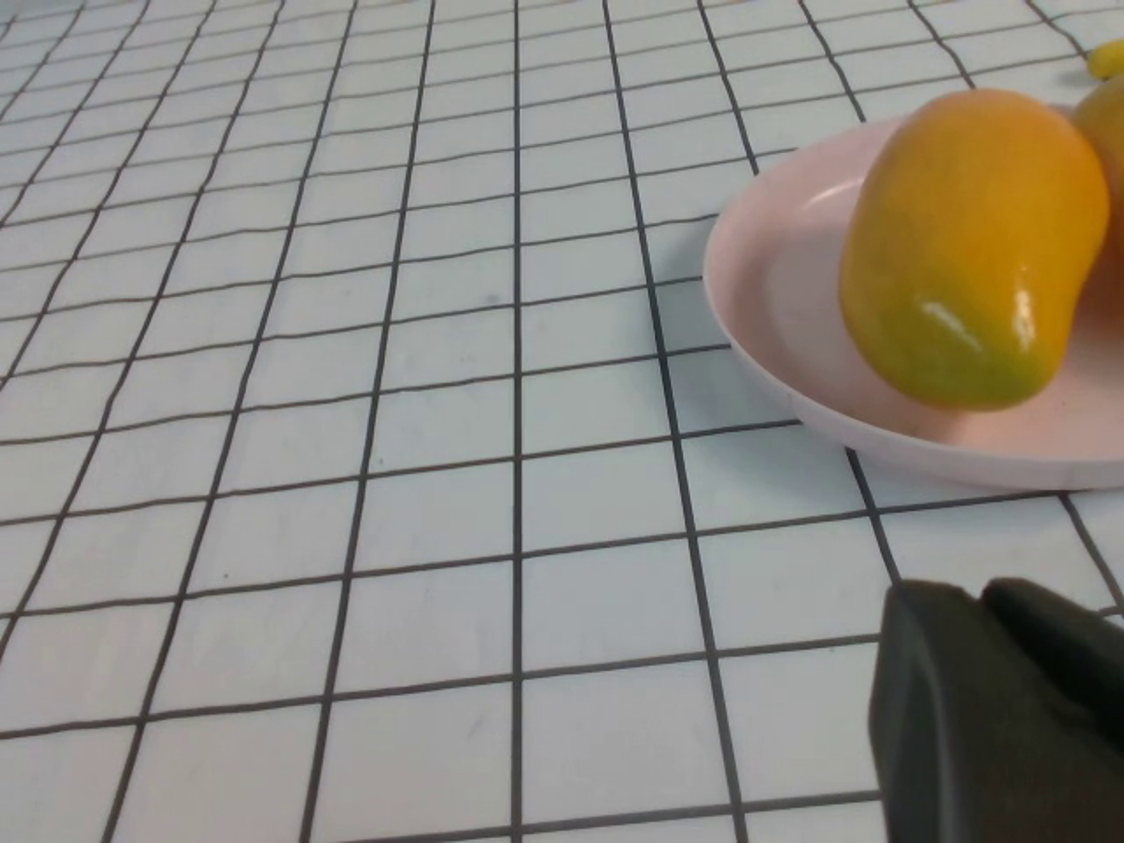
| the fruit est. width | 6 cm. |
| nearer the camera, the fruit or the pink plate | The fruit. |
